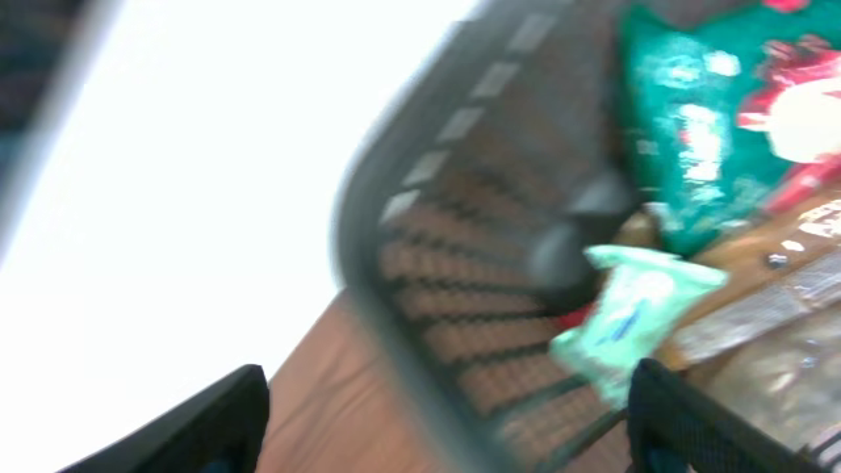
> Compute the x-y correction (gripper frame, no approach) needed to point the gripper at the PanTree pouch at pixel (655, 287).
16.3cm to the right, 9.0cm down
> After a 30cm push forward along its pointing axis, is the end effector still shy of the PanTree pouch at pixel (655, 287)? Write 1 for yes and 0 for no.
0
